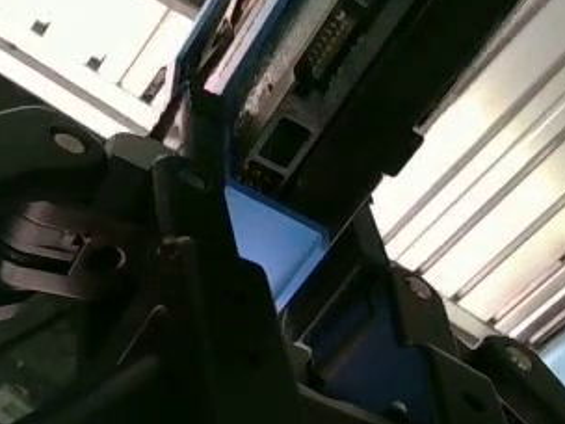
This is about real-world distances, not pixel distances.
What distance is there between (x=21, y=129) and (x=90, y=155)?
0.011 m

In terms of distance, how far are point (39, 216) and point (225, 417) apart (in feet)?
0.151

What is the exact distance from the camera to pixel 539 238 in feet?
1.801

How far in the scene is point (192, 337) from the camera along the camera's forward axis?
0.084 meters

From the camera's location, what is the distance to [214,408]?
75 millimetres

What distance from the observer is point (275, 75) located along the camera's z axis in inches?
5.58

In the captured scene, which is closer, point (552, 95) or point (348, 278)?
point (348, 278)

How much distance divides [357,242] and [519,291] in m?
0.465

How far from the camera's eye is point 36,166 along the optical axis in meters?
0.101

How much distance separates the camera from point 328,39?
0.132 metres

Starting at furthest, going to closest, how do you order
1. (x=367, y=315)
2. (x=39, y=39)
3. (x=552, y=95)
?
1. (x=552, y=95)
2. (x=39, y=39)
3. (x=367, y=315)

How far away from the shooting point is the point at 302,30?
0.457ft

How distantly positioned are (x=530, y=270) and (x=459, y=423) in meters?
0.495

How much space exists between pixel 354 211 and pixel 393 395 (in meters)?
0.036

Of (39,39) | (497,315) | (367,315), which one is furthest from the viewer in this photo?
(497,315)

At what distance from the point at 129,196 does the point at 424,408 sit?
5.5 centimetres

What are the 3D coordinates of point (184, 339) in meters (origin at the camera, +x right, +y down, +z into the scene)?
(-0.011, 0.015, 0.086)

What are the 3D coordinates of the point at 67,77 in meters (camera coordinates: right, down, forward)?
(-0.138, -0.087, 0.463)

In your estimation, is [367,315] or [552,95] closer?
[367,315]

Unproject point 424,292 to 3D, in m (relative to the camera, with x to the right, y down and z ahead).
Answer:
(0.025, 0.014, 0.133)

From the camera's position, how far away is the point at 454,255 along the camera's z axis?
0.553m

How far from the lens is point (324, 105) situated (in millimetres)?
133

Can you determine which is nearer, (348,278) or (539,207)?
(348,278)
